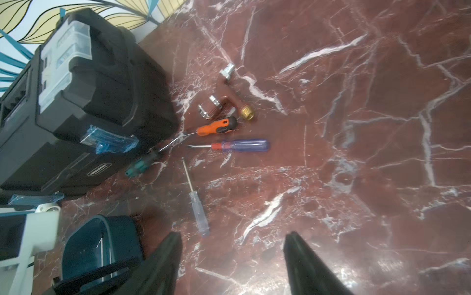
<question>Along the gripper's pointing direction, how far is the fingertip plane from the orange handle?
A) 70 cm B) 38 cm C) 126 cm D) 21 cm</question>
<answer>D</answer>
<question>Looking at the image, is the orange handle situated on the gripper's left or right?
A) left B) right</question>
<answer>A</answer>
